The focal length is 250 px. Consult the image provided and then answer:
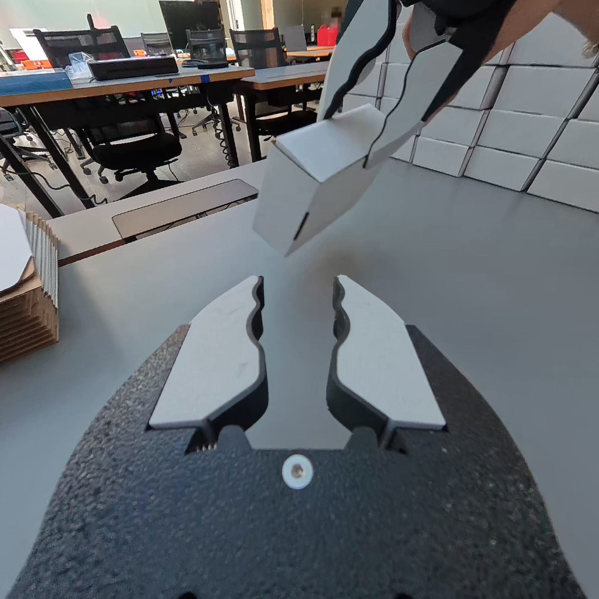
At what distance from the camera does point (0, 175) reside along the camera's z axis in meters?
2.703

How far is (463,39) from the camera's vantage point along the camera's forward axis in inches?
6.41

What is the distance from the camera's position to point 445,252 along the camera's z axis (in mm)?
338

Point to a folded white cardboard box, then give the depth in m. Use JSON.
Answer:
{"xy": [311, 188], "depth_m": 0.202}

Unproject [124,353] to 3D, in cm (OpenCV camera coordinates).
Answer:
(-17.1, 5.2, 24.5)

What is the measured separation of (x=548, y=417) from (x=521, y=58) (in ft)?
1.641

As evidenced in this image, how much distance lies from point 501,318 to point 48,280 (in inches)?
19.85

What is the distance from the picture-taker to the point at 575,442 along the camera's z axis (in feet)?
0.589

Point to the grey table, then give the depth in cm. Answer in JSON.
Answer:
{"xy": [454, 291], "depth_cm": 28.8}

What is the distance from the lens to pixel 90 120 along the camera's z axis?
1.213m

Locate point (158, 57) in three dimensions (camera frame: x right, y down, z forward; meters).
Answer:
(-0.732, -1.253, 1.304)

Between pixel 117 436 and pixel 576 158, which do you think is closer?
pixel 117 436

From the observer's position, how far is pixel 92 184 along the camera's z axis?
8.084 feet

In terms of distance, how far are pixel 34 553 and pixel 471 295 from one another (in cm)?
34.1

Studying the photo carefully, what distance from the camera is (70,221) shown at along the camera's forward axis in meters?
0.438

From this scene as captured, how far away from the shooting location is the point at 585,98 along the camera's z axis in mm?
351

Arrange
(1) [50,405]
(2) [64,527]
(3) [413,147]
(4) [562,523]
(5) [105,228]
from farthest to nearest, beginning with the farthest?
(3) [413,147] → (5) [105,228] → (1) [50,405] → (4) [562,523] → (2) [64,527]

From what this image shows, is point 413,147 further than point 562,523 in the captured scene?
Yes

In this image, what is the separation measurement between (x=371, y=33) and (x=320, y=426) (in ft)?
0.966
